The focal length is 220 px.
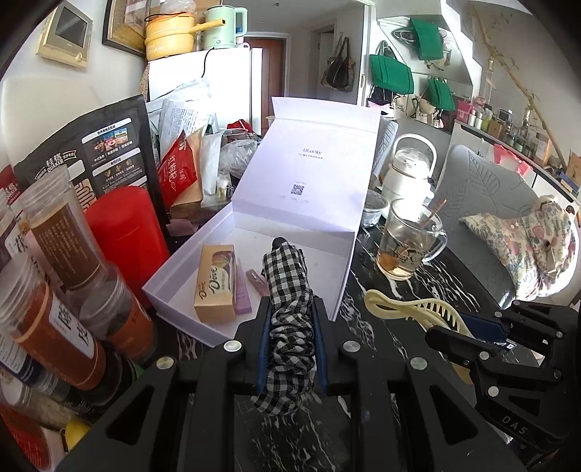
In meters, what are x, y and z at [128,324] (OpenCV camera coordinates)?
(-0.168, 0.082, 0.178)

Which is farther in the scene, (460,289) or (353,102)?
(353,102)

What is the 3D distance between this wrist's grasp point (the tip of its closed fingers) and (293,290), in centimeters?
2.2

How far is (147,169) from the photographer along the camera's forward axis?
29.5 centimetres

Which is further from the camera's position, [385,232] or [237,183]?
[237,183]

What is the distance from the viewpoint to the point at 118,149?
0.239 metres

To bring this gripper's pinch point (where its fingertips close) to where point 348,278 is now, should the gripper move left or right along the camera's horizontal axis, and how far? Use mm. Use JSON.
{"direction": "right", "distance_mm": 92}

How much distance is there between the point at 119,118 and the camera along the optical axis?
22.1cm

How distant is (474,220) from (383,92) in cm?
175.3

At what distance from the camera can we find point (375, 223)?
1.424 feet

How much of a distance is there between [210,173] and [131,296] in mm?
278

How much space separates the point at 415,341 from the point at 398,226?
16.2cm

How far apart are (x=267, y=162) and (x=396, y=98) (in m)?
1.984

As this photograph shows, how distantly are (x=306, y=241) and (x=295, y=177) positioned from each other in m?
0.113

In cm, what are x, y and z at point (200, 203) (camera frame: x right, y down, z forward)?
(-16.4, -7.8, 38.7)

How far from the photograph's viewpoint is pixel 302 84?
267.0 cm

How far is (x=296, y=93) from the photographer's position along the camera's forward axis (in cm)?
288.6

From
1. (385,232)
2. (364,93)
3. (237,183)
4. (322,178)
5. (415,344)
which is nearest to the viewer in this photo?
(415,344)

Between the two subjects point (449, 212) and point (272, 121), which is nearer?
point (449, 212)

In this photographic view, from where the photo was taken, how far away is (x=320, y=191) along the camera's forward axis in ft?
1.176

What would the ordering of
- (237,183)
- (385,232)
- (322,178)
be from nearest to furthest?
(385,232) < (322,178) < (237,183)

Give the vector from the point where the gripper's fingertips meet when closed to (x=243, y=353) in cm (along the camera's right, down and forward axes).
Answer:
(-1.7, 0.6, -5.4)

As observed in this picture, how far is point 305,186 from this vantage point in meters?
0.366

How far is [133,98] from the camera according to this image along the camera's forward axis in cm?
22.5

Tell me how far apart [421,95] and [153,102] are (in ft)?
8.342

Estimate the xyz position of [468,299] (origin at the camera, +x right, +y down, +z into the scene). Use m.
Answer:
(0.322, 0.097, 0.297)

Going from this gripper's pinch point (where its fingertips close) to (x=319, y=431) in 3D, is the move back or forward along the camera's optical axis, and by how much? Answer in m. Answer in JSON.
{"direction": "forward", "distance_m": 0.040}
